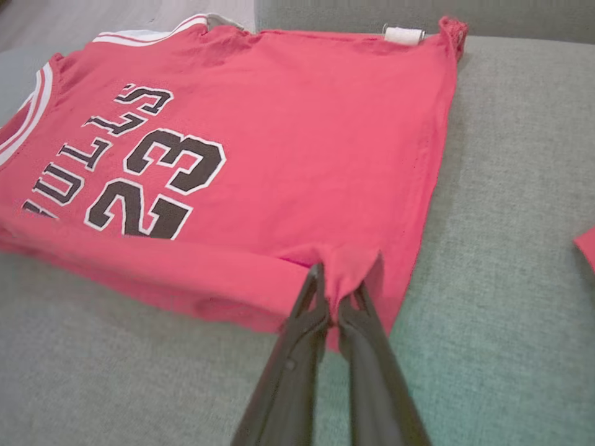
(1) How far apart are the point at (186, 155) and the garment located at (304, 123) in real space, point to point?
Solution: 3.3 in.
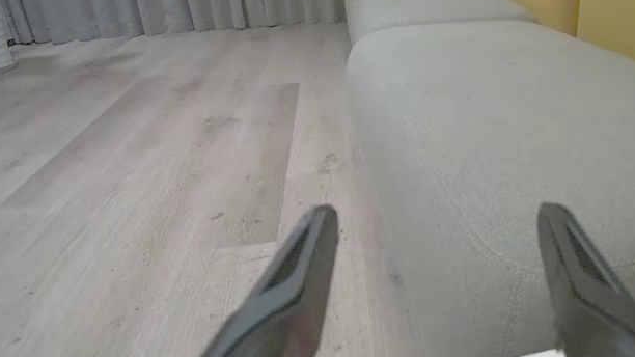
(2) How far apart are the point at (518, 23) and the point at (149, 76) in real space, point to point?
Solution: 70.5 in.
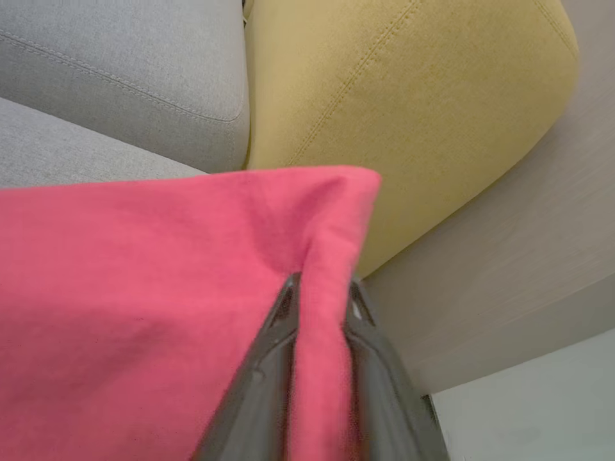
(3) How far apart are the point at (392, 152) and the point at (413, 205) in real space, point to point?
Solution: 4.3 in.
